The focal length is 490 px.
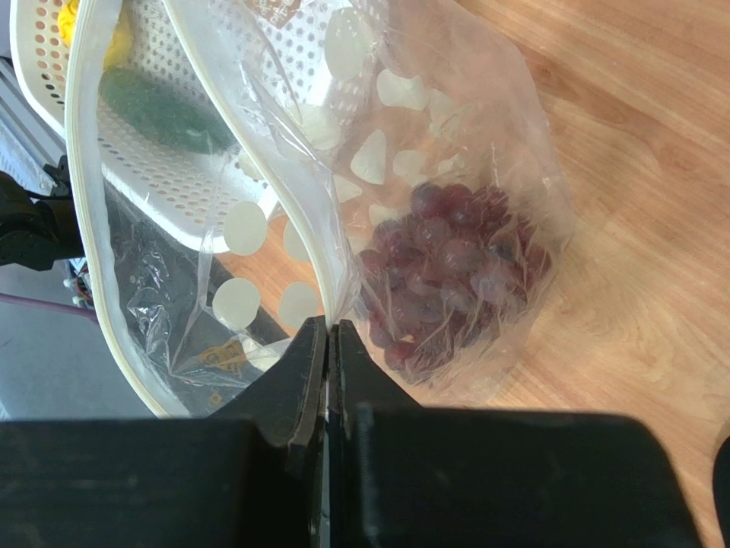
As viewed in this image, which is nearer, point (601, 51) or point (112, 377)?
point (601, 51)

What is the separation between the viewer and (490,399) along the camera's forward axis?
0.33 m

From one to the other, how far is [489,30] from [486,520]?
12.62 inches

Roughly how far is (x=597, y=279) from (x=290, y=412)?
261mm

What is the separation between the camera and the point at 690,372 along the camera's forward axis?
0.28m

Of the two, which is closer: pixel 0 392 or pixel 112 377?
pixel 112 377

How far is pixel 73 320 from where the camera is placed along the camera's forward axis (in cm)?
59.0

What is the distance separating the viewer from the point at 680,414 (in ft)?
0.93

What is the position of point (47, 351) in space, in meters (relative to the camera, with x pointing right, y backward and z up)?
(-0.432, -0.631, -0.105)

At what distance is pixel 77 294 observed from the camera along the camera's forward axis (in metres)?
0.57

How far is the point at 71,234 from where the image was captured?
46.9cm

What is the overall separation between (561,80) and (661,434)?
0.684 feet

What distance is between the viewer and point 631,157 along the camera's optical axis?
0.28 metres

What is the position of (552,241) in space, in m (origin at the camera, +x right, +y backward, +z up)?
(0.107, -0.292, 0.019)

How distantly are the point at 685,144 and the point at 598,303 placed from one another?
0.09m

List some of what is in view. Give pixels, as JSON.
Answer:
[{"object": "clear bag", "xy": [485, 149]}]

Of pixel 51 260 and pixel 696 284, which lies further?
pixel 51 260

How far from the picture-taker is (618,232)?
285 mm
